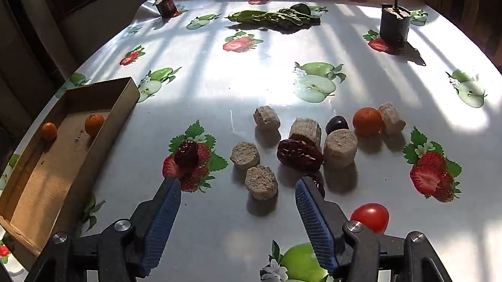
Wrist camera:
Please, the length of the dark date at (299,154), in m? No need to be exact. 0.04
Nearer to camera: the cardboard tray, or the dark date at (299,154)? dark date
How broad is the dark date at (299,154), in m? No need to be exact. 0.03
the depth at the tomato at (372,215), in m? No need to be exact. 0.14
